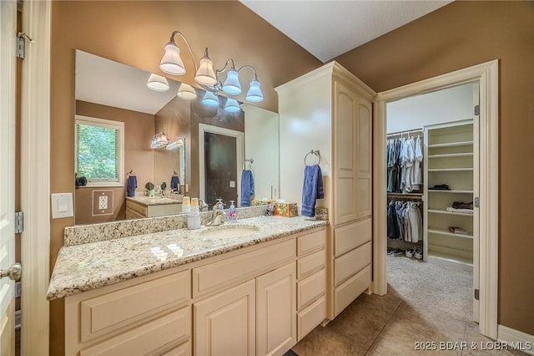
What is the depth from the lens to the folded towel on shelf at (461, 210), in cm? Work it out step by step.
Edge pixels: (446, 209), (472, 212)
Actual size parallel to the image plane ≈ 38.6 cm
Apparent size = sqrt((472 - 446)^2 + (212 - 209)^2) = 26 px
Focal length ≈ 220 px
Depth = focal length * actual size / apparent size = 220 * 38.6 / 26 = 326.6 cm
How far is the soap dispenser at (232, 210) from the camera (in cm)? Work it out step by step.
Edge pixels: (230, 200), (233, 220)
Actual size parallel to the image plane ≈ 16.8 cm
Apparent size = sqrt((233 - 230)^2 + (220 - 200)^2) = 20 px
Depth = focal length * actual size / apparent size = 220 * 16.8 / 20 = 184.8 cm
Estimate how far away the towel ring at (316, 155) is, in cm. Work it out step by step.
Edge pixels: (303, 159), (320, 159)
Actual size parallel to the image plane ≈ 15.6 cm
Apparent size = 320 - 303 = 17 px
Depth = focal length * actual size / apparent size = 220 * 15.6 / 17 = 201.9 cm
